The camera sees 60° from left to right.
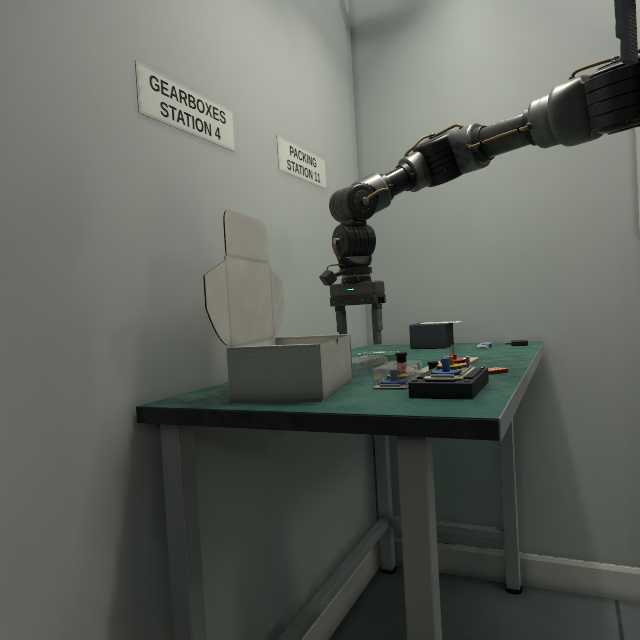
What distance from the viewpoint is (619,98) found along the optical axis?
34.91 inches

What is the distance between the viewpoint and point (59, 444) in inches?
30.79

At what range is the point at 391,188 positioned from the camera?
1151mm

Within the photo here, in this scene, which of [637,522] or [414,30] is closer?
[637,522]

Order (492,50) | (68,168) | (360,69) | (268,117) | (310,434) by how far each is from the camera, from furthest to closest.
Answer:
(360,69), (492,50), (310,434), (268,117), (68,168)

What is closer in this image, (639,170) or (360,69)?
(639,170)

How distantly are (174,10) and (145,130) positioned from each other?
0.900 ft

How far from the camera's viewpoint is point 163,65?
101.9cm

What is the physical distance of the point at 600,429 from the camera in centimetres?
165.9

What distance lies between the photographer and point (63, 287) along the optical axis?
79.9 cm

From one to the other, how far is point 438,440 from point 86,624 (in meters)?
1.292

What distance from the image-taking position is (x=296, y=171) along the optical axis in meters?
1.495

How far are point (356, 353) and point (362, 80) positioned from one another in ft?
3.190

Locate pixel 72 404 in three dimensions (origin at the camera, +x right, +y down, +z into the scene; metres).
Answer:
(-0.361, 0.123, 0.805)

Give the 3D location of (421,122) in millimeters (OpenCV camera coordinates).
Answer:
(338, -659, 1838)

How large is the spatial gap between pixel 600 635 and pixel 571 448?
501 mm

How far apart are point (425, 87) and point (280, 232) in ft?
2.709

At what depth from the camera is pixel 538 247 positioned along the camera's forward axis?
1706 mm

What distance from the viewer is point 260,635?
4.072 feet

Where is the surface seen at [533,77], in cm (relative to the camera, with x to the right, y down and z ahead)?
(65.4, -74.3, 168.8)

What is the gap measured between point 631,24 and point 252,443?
1.007m

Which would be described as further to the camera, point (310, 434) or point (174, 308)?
point (310, 434)

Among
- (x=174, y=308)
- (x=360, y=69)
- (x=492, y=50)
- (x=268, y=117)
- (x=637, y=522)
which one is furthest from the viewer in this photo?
(x=360, y=69)
